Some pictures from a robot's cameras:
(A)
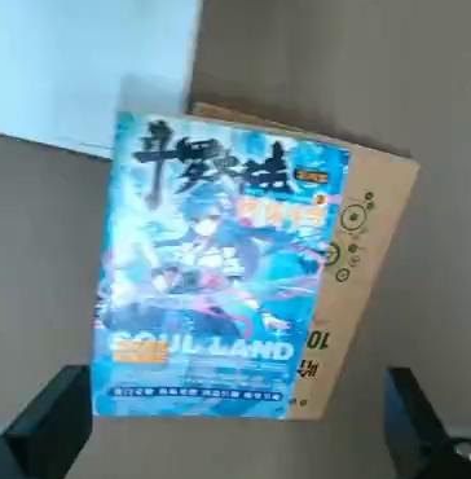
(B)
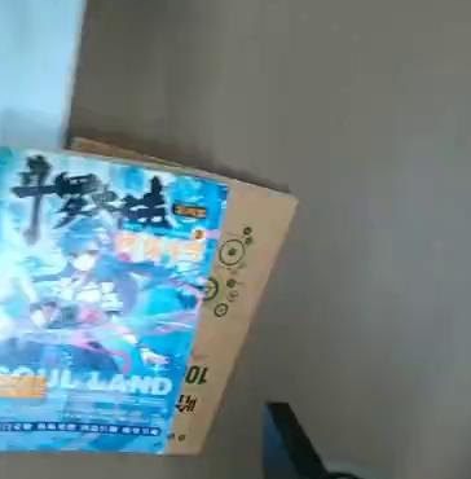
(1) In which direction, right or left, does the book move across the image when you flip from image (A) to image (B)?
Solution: Left
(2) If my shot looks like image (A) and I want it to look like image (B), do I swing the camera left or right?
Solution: Right
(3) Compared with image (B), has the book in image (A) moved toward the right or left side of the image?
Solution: Right
